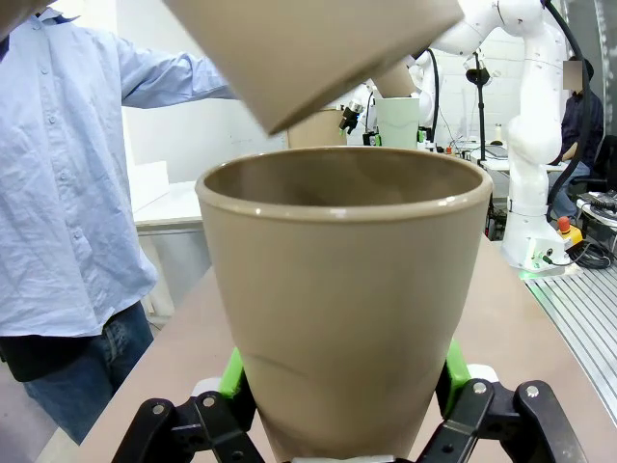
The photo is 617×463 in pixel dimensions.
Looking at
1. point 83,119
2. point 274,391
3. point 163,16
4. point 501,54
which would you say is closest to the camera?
point 274,391

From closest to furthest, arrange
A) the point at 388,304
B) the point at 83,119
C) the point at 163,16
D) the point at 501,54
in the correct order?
the point at 388,304, the point at 83,119, the point at 163,16, the point at 501,54

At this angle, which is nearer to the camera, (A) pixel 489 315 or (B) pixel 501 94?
(A) pixel 489 315

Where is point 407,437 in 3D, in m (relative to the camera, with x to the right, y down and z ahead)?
(0.033, 0.068, 0.102)

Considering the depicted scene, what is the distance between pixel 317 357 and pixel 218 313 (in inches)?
20.13

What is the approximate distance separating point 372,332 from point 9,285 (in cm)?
48.5

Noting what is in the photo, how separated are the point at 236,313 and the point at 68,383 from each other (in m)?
0.574

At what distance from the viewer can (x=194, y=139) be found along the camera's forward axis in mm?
2533

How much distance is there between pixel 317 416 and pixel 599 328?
80.5cm

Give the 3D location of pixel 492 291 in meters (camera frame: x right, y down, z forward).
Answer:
(0.300, 0.090, 0.518)

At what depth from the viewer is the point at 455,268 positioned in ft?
0.224

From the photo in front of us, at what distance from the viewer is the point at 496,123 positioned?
3015 mm

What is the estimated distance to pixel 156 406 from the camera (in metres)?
0.090

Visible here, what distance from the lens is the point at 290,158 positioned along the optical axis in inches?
4.58

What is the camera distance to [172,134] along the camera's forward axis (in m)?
2.183

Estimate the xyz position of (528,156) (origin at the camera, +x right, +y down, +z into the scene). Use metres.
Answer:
(0.537, -0.197, 0.725)

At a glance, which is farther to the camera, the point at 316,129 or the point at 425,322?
the point at 316,129

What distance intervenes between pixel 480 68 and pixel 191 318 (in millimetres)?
2048

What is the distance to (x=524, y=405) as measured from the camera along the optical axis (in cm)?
7.7

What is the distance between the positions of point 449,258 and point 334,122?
2250mm

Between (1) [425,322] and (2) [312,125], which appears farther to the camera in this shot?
(2) [312,125]

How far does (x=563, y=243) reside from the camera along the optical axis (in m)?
0.813

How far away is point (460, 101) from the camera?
300.2 centimetres
